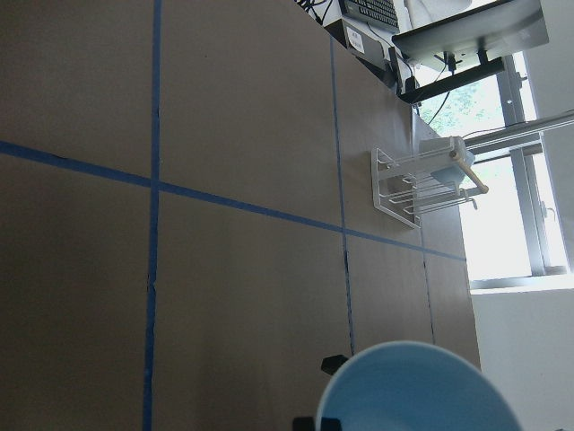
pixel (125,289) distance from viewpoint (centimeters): 39.1
